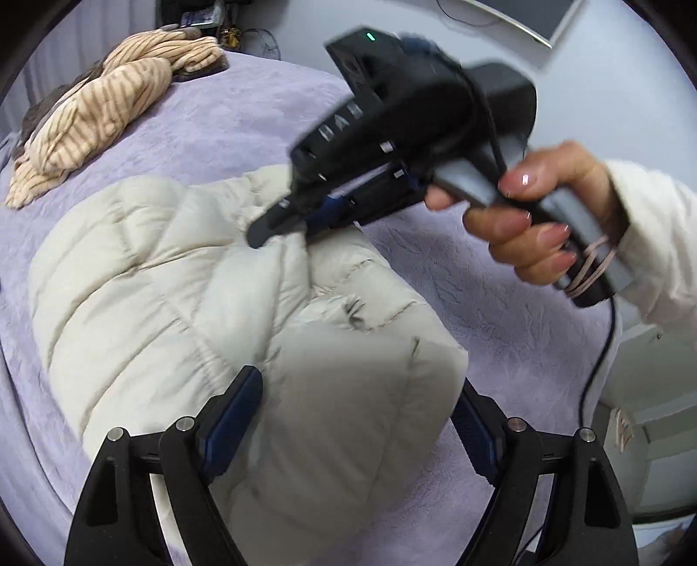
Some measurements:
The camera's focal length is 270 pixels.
depth to pixel column 320, row 190 ... 14 centimeters
depth to pixel column 542, row 193 ... 10 centimeters
pixel column 149, row 157 distance from pixel column 320, row 190 ... 31 centimeters
